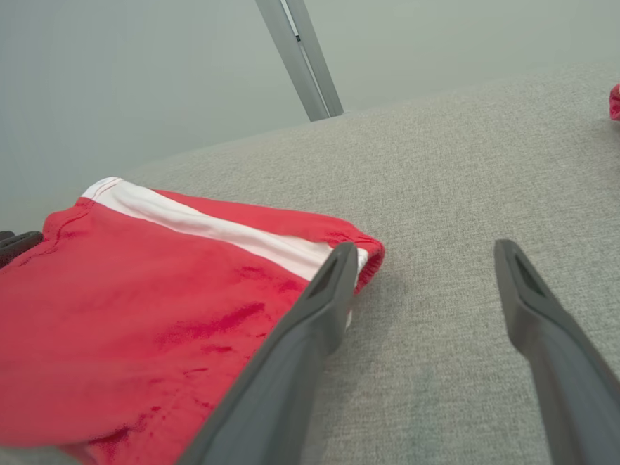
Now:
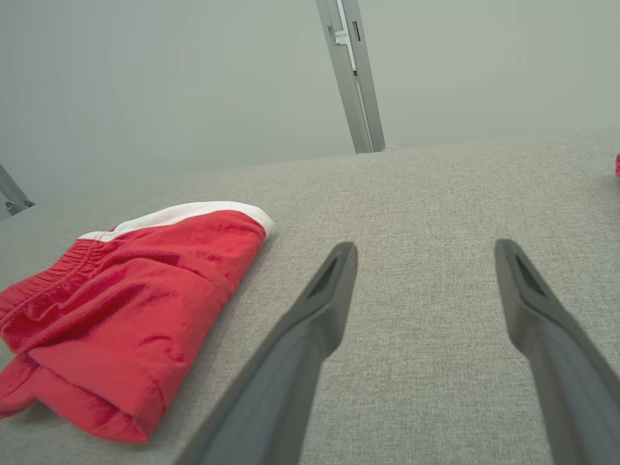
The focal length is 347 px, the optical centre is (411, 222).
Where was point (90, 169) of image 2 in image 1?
[23, 178]
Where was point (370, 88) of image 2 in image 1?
[314, 45]
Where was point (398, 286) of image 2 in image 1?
hidden
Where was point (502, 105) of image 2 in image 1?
[470, 47]
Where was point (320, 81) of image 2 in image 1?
[255, 43]
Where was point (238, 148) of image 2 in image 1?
[178, 133]
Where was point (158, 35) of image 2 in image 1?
[57, 12]
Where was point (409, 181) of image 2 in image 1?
[348, 155]
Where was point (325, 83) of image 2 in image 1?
[261, 44]
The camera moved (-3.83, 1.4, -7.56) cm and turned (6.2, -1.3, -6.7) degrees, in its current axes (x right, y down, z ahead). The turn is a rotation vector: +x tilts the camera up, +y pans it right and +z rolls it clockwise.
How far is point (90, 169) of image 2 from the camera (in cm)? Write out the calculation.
Match in image 1: (23, 178)
Lens distortion: too large to triangulate
Depth by eye ≈ 86.9 cm
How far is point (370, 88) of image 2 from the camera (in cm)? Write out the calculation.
Match in image 1: (314, 45)
Lens distortion: small
With the camera's turn undone = (314, 45) rotated by (-6.2, 1.3, 6.7) degrees = (345, 82)
Disparity in x = 345 − 370 = -25 px
Pixels from centre = 345 − 411 = -66 px
Depth = (focal length × move right − pixels from centre × move ahead) / disparity = (347 × (-3.83) − (-66) × (-7.56)) / (-25) = (-1329.01 − 498.96) / (-25) = -1827.97 / (-25) = 73.1 cm
